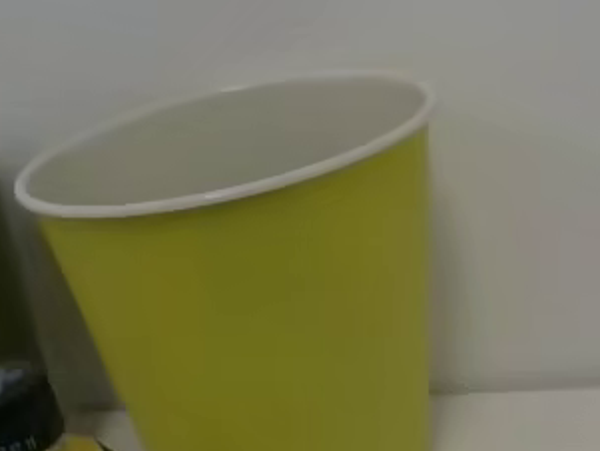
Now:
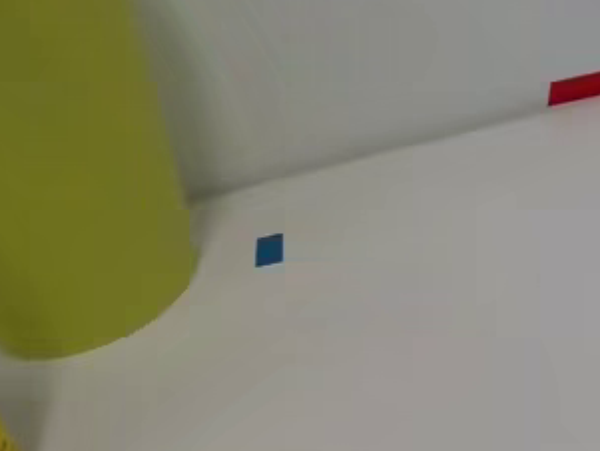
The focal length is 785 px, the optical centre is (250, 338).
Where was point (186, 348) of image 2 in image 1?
out of view
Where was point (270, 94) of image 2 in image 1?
[531, 303]
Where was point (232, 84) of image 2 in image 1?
[491, 287]
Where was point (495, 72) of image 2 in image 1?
out of view
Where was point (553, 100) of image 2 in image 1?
out of view
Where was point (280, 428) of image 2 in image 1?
out of view
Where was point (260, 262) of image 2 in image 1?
out of view
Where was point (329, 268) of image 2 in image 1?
out of view
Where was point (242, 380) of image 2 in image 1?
out of view
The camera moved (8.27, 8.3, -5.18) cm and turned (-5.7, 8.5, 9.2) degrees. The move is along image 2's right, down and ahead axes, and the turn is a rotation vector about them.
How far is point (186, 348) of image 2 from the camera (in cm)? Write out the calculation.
In image 1: out of view, so can't triangulate
Depth by eye ~ 46.9 cm
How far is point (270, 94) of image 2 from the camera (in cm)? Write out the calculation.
In image 1: (531, 303)
Lens distortion: small
Without the rotation = (531, 303) rotated by (5.7, -8.5, -9.2) degrees = (393, 193)
Parallax in x = 393 - 270 = 123 px
Pixels from centre = 393 - 250 = 143 px
Depth = (focal length * move right - pixels from centre * move ahead) / parallax = (785 * 8.27 - 143 * (-5.18)) / 123 = (6491.95 - (-740.74)) / 123 = 7232.69 / 123 = 58.8 cm
